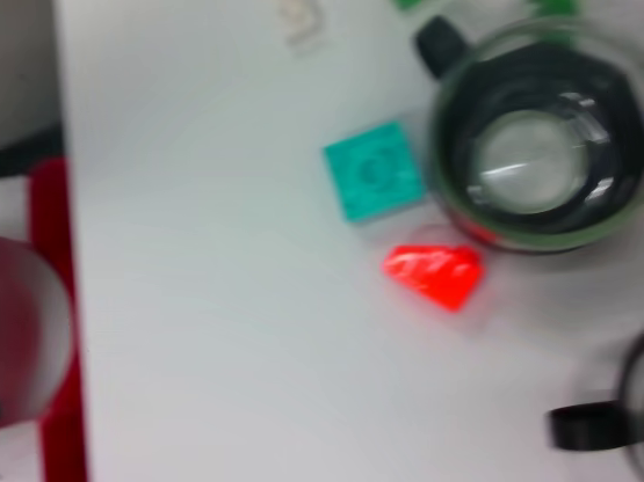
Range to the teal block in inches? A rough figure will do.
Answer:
Its depth is about 11 inches.
